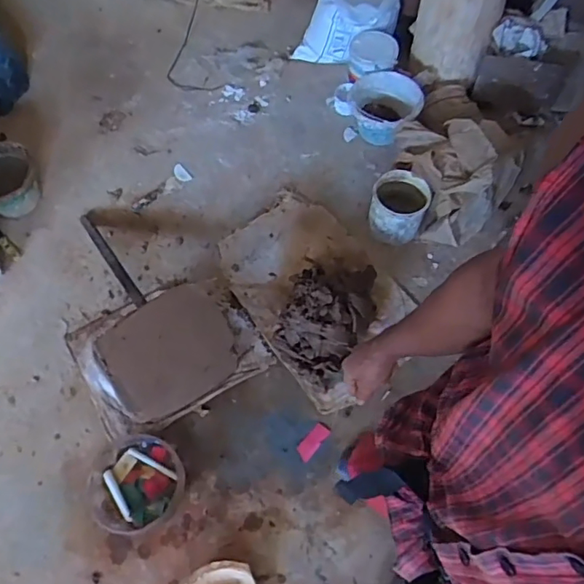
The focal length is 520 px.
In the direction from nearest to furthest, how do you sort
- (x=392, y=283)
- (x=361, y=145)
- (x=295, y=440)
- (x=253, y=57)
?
(x=295, y=440)
(x=392, y=283)
(x=361, y=145)
(x=253, y=57)

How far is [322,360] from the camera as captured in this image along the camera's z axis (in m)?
1.494

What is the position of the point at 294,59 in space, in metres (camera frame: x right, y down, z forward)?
(0.010, -0.910, 2.046)

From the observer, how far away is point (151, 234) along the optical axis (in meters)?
1.730

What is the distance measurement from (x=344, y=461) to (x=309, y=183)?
2.990 feet

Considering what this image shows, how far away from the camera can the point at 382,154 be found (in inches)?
71.44

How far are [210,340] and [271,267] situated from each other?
37.8 cm

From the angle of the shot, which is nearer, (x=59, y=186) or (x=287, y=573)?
(x=287, y=573)

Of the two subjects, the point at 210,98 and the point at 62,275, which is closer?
the point at 62,275

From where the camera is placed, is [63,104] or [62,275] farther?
[63,104]

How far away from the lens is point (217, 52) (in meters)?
2.093

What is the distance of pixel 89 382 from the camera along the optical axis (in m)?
1.524

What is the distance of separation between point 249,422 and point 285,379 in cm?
16.3

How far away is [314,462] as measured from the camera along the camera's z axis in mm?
1431

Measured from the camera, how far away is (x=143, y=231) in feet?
5.683

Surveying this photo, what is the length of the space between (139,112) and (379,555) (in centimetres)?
167.8

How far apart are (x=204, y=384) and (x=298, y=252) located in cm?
54.1

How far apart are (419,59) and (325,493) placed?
4.881ft

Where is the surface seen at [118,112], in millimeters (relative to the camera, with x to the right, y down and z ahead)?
(-653, -675, 1968)

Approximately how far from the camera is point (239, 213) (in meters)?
1.749

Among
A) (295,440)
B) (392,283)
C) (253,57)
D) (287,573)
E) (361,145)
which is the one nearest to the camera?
(287,573)

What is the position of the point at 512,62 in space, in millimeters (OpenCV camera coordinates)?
(732, -764, 1739)

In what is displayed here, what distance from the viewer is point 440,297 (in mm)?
577
